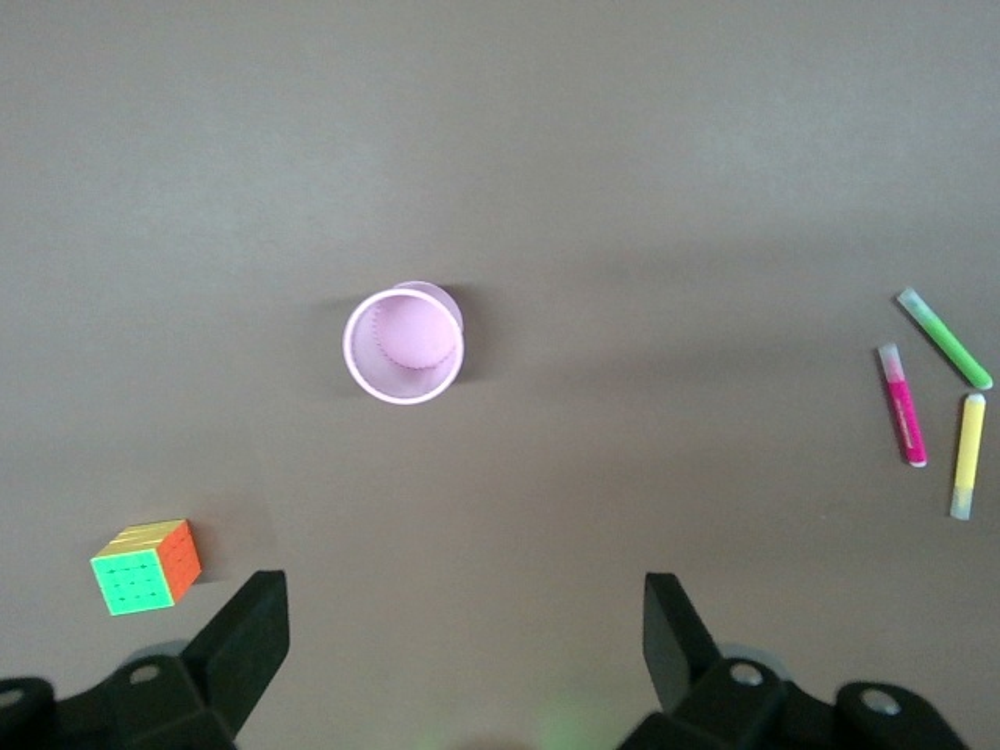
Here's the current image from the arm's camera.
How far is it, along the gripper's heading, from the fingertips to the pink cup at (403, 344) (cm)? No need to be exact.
Roughly 39cm
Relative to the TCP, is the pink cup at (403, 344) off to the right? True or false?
False
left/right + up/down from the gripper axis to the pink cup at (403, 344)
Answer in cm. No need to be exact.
Left: 8cm and up: 6cm
